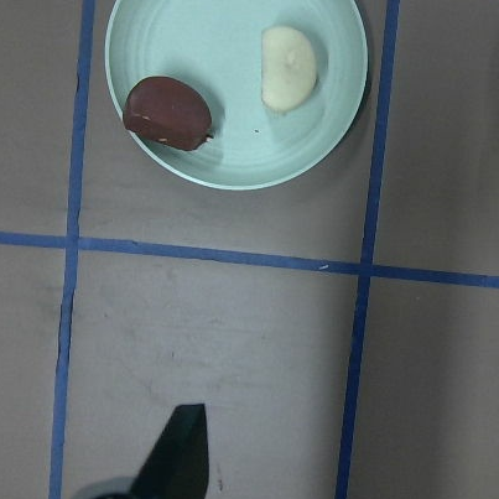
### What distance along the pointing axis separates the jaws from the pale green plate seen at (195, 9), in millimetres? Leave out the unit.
313

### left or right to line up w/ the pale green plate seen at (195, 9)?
left

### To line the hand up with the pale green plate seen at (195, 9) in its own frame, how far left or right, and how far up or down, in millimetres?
left by 122 / up by 184

